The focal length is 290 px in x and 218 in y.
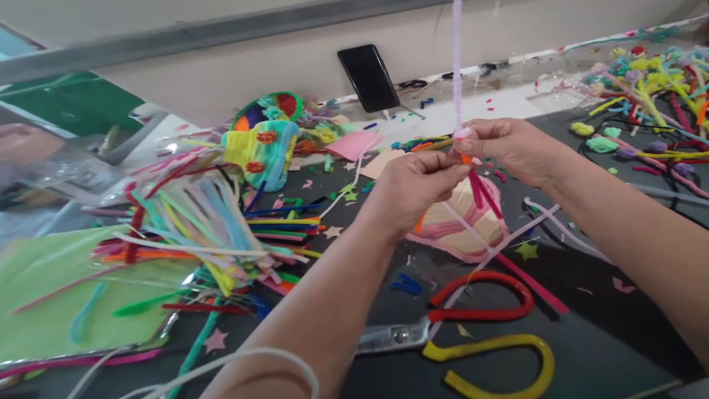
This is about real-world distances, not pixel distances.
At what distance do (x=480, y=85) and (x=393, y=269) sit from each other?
52.9cm

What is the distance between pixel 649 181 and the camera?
0.302 metres

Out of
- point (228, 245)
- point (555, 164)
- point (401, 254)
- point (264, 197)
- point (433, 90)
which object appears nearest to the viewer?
point (555, 164)

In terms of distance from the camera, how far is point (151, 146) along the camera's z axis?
2.572 feet

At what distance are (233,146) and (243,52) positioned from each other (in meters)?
0.214

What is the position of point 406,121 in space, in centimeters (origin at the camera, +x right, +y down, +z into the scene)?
(10.0, -20.9, 56.2)

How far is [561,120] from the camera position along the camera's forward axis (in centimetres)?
42.5

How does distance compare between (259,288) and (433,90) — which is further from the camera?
(433,90)

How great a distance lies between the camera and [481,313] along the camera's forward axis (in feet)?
0.998

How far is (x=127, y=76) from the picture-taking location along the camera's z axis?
0.559 m

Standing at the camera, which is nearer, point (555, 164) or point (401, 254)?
point (555, 164)

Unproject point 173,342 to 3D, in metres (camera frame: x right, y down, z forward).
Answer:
(-0.175, 0.189, 0.418)

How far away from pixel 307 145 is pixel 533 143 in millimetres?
432

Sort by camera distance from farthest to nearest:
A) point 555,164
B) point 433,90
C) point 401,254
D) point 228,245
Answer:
1. point 433,90
2. point 228,245
3. point 401,254
4. point 555,164

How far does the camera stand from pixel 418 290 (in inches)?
13.66

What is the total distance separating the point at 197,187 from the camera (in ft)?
1.951

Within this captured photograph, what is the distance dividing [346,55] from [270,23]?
5.26 inches

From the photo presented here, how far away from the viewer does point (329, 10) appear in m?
0.402

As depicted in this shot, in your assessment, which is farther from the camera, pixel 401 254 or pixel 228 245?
pixel 228 245

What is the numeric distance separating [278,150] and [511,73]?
0.515 metres

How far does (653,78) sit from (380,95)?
1.670 ft

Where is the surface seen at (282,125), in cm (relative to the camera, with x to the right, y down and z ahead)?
(-11.8, -16.6, 51.3)

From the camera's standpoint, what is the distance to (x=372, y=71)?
523mm
